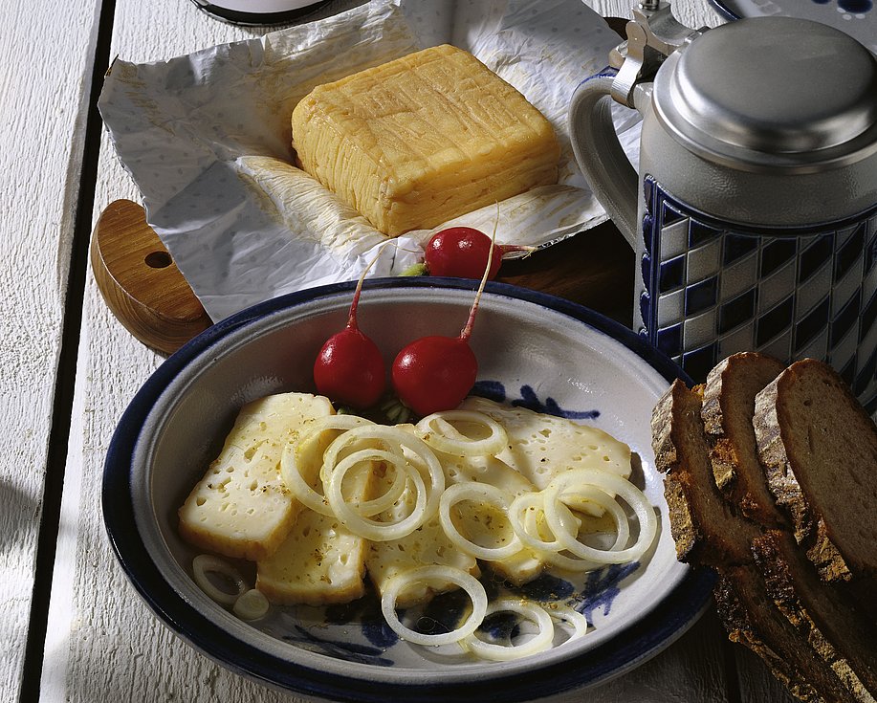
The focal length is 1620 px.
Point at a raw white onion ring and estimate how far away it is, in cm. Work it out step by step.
Position in the image: (391, 446)
Edge pixels: (338, 436), (441, 464)
Size in pixels = sqrt((441 - 338)**2 + (464 - 436)**2) = 107 px
Real size ~ 3.8 cm
Depth = focal length * real size / size in pixels = 1620 * 3.8 / 107 = 57.5 cm
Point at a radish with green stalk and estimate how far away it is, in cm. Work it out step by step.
Position in the image: (440, 362)
Edge pixels: (413, 408), (495, 229)
Size in pixels = sqrt((495 - 413)**2 + (408 - 229)**2) = 197 px
Real size ~ 7.5 cm
Depth = focal length * real size / size in pixels = 1620 * 7.5 / 197 = 61.7 cm
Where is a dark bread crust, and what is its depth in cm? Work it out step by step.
Position in the image: (693, 484)
Edge pixels: (668, 388), (718, 566)
Size in pixels = sqrt((718 - 668)**2 + (566 - 388)**2) = 185 px
Real size ~ 5.9 cm
Depth = focal length * real size / size in pixels = 1620 * 5.9 / 185 = 51.7 cm
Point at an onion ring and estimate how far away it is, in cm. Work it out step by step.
Position in the image: (607, 487)
Edge pixels: (544, 488), (652, 539)
Size in pixels = sqrt((652 - 544)**2 + (539 - 488)**2) = 119 px
Real size ~ 4.2 cm
Depth = focal length * real size / size in pixels = 1620 * 4.2 / 119 = 57.2 cm
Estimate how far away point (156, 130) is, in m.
0.771
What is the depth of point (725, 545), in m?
0.505
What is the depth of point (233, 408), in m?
0.620
